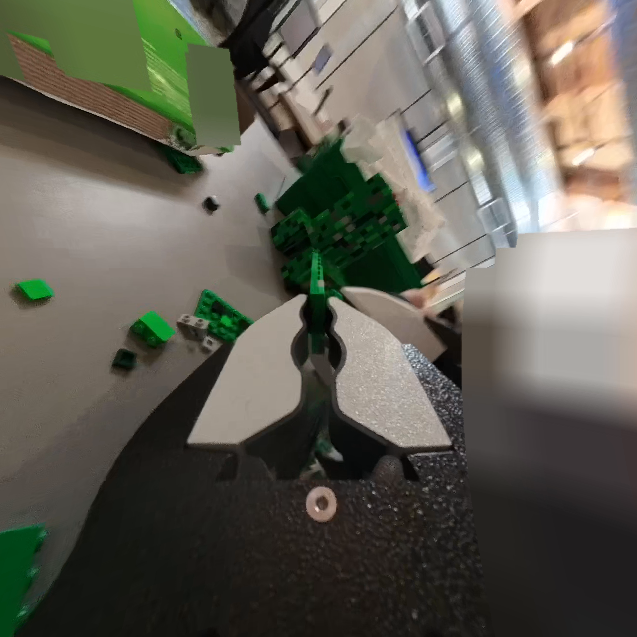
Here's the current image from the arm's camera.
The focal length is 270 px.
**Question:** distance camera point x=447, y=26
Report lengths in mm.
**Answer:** 3653

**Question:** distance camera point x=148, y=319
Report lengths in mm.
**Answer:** 135

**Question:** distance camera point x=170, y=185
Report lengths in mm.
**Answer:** 217

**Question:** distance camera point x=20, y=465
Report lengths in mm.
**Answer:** 84

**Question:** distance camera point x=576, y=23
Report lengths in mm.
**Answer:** 2871

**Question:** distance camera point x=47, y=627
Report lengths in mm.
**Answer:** 40

